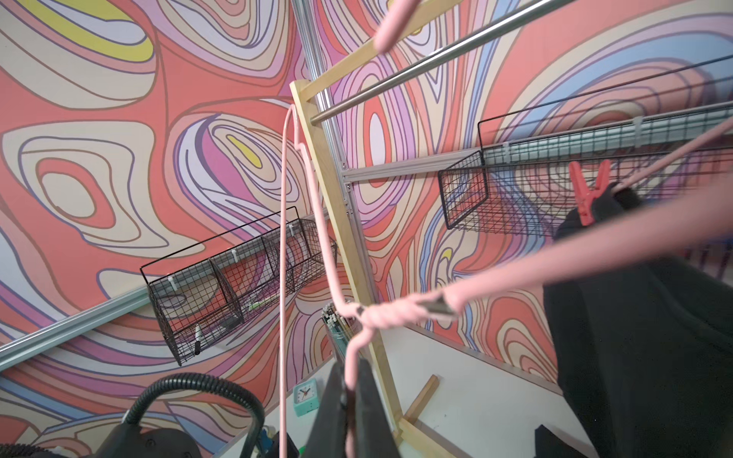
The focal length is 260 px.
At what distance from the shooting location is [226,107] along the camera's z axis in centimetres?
59.6

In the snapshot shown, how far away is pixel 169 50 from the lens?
52.3 cm

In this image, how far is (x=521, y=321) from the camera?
1.833 feet

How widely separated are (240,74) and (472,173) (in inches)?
22.46

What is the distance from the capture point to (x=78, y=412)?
469mm

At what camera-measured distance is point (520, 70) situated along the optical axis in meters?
0.418

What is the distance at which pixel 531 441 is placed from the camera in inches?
17.50

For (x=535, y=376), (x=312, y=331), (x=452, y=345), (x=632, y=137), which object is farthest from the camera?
(x=312, y=331)

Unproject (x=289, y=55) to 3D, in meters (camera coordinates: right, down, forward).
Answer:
(-0.173, -0.435, 0.688)

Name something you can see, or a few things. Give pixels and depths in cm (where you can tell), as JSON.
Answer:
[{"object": "red clothespin", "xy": [585, 207], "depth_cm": 22.4}, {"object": "bare pink hanger", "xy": [397, 312]}]

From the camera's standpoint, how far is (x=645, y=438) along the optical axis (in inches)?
6.09

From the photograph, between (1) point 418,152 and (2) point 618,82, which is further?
(1) point 418,152

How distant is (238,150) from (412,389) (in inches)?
26.26

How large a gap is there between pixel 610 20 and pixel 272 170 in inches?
25.82

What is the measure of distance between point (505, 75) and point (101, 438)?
971mm

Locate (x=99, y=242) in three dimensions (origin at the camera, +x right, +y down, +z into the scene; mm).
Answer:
(-472, 24, 474)

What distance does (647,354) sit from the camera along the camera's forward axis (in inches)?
5.95

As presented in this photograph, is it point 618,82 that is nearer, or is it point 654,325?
point 654,325
